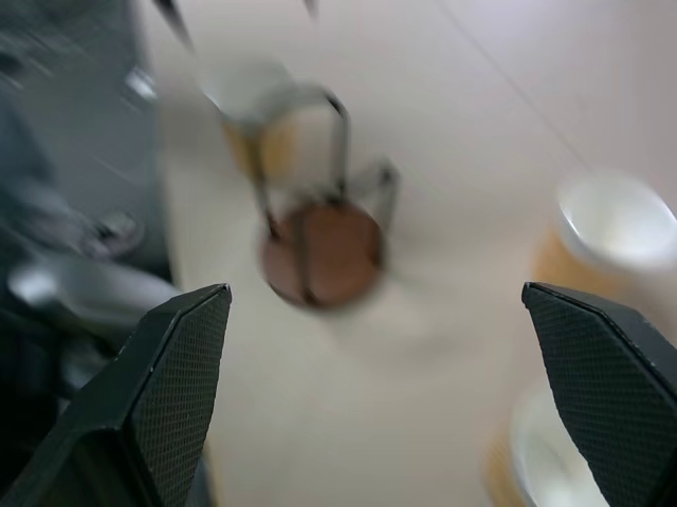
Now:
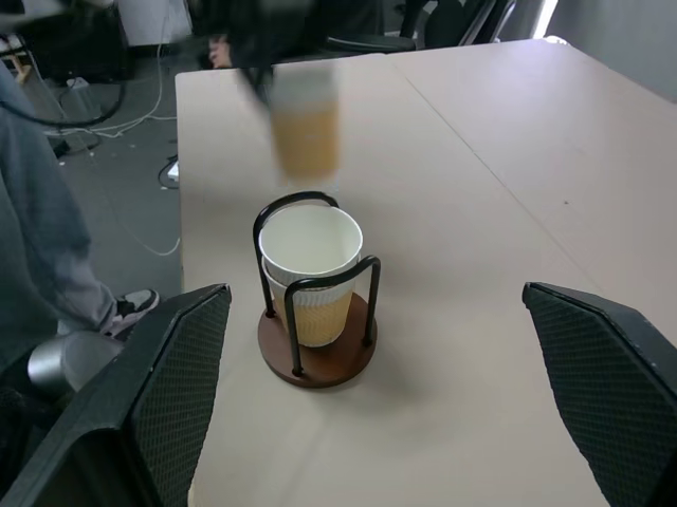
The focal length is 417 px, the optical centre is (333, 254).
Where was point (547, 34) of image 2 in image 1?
out of view
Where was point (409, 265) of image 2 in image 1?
[416, 179]
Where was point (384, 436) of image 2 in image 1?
[399, 358]
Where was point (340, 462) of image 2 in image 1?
[355, 385]
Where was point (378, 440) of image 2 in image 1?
[392, 362]
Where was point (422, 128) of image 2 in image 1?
[421, 25]
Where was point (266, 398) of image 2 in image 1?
[272, 325]
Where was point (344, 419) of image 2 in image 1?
[356, 343]
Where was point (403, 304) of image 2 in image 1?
[411, 221]
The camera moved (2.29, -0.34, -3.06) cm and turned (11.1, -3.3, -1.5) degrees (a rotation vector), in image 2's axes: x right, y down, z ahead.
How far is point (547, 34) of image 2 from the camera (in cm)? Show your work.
Match in image 1: out of view, so can't triangulate
Depth by eye ≈ 93.0 cm
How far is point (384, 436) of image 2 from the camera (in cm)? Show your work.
Match in image 1: (399, 358)
Lens distortion: small
Without the rotation = (399, 358) rotated by (-11.1, 3.3, 1.5) degrees = (426, 453)
Shift in x = 426 - 384 = 42 px
Pixels from centre = 426 - 333 = 93 px
Depth = (focal length * move right - pixels from centre * move ahead) / shift = (417 * 2.29 - 93 * (-3.06)) / 42 = (954.93 - (-284.58)) / 42 = 1239.51 / 42 = 29.5 cm
